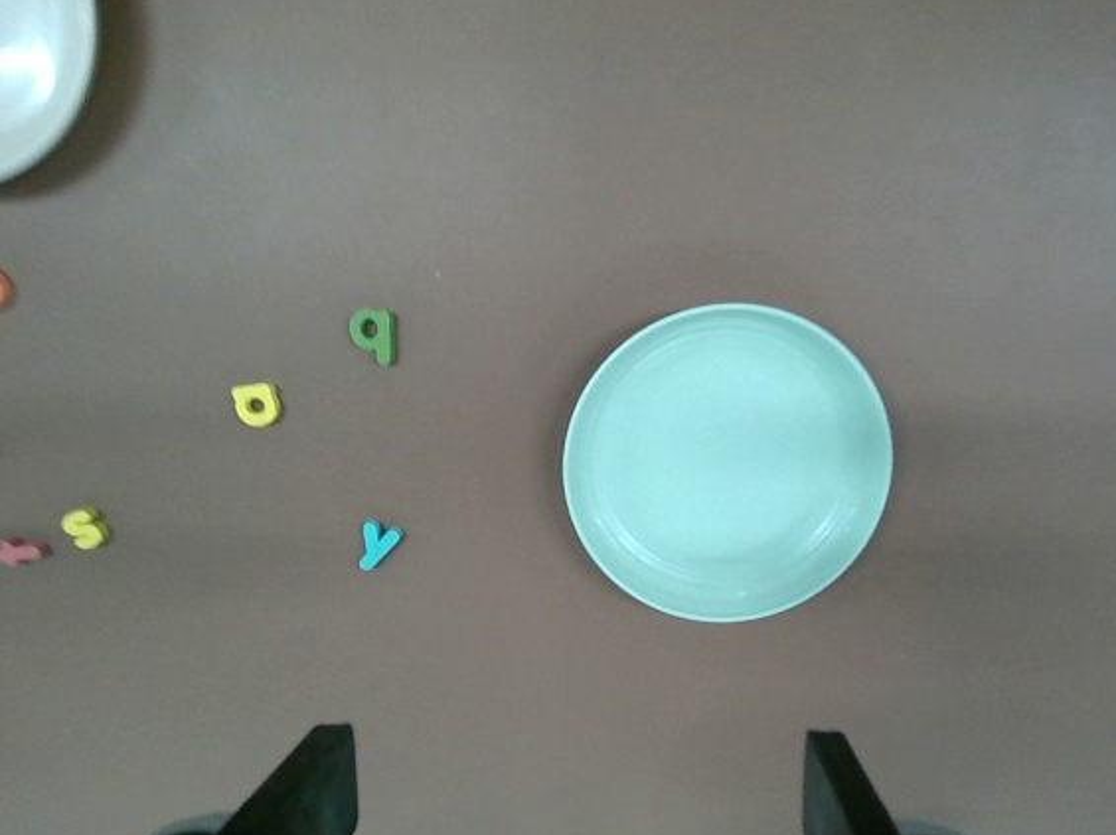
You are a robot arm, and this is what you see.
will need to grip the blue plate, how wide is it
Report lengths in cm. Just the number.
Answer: 19.9
